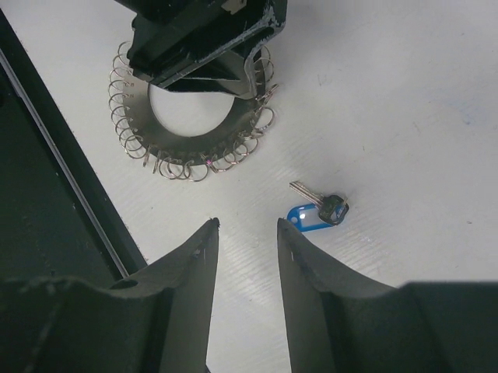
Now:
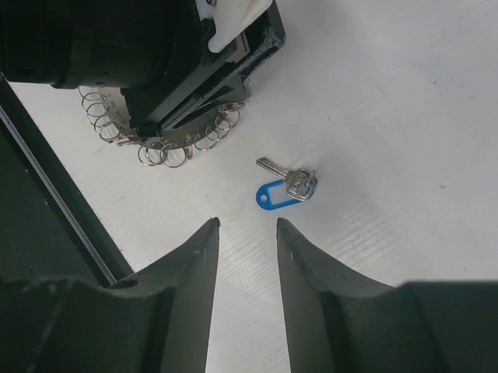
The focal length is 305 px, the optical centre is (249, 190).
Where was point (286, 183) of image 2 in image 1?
[318, 207]
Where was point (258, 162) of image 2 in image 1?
[291, 184]
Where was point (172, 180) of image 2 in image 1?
[203, 195]
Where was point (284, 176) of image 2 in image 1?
[316, 201]
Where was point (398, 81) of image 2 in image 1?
[433, 119]
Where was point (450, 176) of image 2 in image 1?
[478, 213]
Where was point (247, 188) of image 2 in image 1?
[278, 209]
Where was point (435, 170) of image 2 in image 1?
[463, 206]
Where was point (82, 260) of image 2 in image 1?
[105, 267]
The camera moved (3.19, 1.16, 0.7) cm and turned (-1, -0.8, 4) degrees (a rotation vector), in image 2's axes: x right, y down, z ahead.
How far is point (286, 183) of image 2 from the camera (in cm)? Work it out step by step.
Same point in image 1: (318, 207)
Lens distortion: small
Without the rotation = (318, 207) rotated by (1, 0.8, -4) degrees = (323, 197)
Parallax in x = 323 - 286 = 37 px
Pixels from centre = 323 - 249 = 74 px
Depth = (focal length × move right - pixels from centre × move ahead) / parallax = (305 × 3.19 - 74 × 0.7) / 37 = (972.95 - 51.8) / 37 = 921.15 / 37 = 24.9 cm
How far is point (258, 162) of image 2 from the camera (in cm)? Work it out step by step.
Same point in image 1: (291, 184)
Lens distortion: small
Without the rotation = (291, 184) rotated by (1, 0.8, -4) degrees = (295, 176)
Parallax in x = 295 - 258 = 37 px
Pixels from centre = 295 - 249 = 46 px
Depth = (focal length × move right - pixels from centre × move ahead) / parallax = (305 × 3.19 - 46 × 0.7) / 37 = (972.95 - 32.2) / 37 = 940.75 / 37 = 25.4 cm
